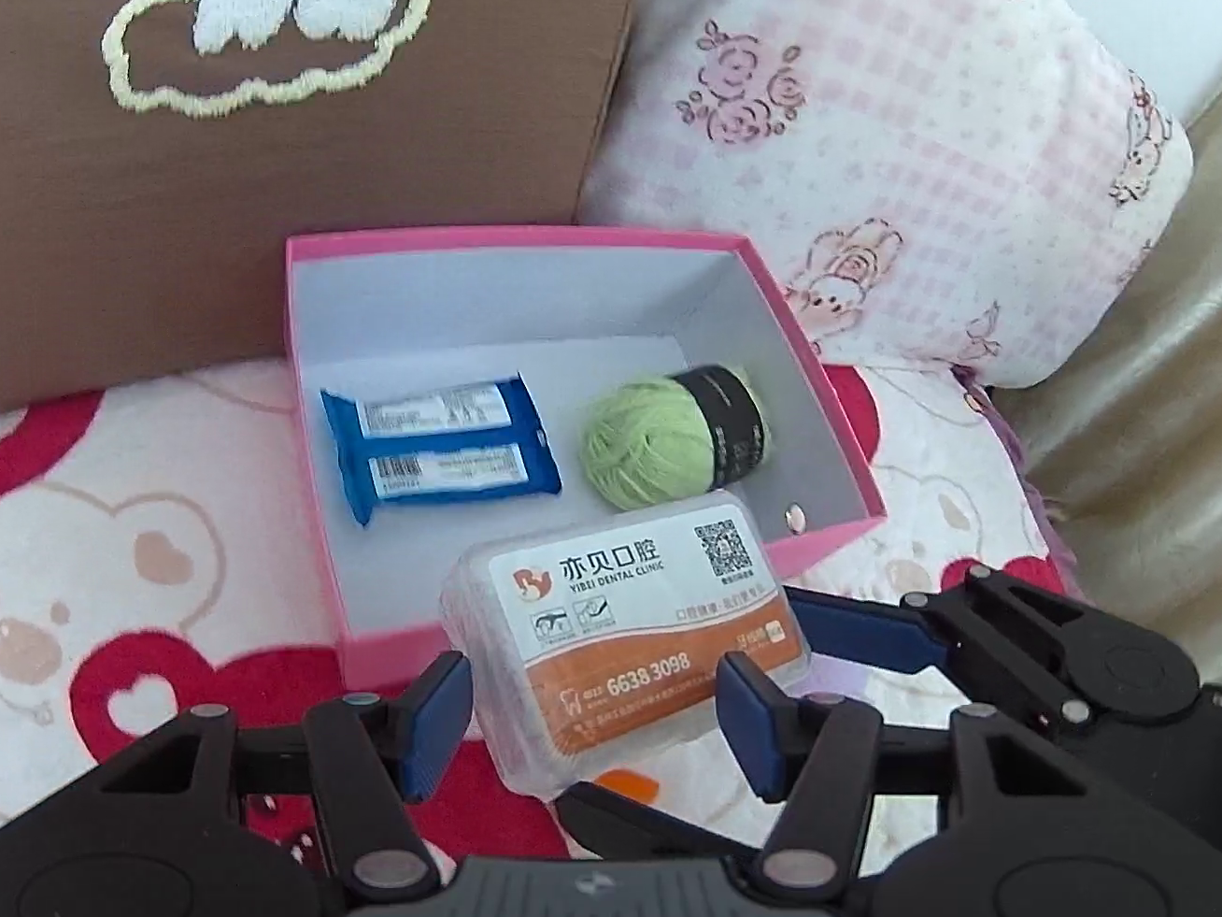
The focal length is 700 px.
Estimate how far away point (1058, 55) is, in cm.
34.8
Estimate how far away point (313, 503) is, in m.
0.262
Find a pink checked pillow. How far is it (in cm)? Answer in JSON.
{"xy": [893, 134], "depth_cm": 39.2}
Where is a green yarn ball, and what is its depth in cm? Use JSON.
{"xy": [674, 437], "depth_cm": 38.3}
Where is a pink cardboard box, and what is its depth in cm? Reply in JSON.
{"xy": [828, 414], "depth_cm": 39.3}
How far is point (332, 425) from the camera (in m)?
0.369
